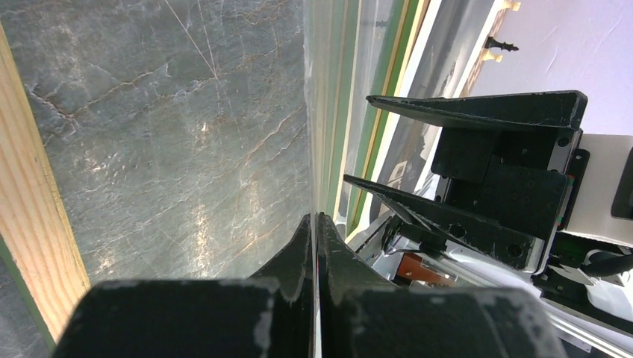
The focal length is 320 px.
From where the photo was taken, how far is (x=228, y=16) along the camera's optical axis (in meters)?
0.16

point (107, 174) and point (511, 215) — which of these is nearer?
point (107, 174)

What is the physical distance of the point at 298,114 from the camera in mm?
243

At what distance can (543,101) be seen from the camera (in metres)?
0.19

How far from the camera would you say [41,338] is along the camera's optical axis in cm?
14.4

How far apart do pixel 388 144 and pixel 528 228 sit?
0.26 meters

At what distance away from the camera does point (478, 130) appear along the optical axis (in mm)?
231

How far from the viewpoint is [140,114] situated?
14.0 cm

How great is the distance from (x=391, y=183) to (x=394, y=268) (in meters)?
0.64

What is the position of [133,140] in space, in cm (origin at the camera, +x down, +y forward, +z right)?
(-1.8, 14.2, -8.3)

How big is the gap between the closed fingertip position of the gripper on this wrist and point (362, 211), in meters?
0.29

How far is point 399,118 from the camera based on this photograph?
1.442 ft

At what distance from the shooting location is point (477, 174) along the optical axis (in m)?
0.23

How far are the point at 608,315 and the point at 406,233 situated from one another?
0.40 meters

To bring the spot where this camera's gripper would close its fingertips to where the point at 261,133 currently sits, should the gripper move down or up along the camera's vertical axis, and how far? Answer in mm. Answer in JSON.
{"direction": "up", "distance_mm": 50}

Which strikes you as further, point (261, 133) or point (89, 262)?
point (261, 133)

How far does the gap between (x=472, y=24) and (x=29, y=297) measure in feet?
1.96

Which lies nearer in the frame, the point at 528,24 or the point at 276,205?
the point at 276,205

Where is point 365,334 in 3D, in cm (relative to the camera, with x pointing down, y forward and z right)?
(1.5, 3.1, 0.4)

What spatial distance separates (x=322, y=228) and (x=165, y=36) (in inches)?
4.09

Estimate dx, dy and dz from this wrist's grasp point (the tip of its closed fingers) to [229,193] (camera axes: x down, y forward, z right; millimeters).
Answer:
(-10, 64, -59)

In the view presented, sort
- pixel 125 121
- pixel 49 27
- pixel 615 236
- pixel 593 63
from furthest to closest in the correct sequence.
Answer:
pixel 593 63
pixel 615 236
pixel 125 121
pixel 49 27

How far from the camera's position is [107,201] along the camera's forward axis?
14.3cm

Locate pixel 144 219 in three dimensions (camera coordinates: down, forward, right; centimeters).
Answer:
(2.0, 16.4, -9.1)

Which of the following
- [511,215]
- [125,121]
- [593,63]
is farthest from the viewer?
[593,63]

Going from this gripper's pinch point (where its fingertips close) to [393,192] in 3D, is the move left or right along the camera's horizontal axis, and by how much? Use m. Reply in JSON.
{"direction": "right", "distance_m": 0.050}

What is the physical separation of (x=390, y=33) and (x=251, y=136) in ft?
0.63
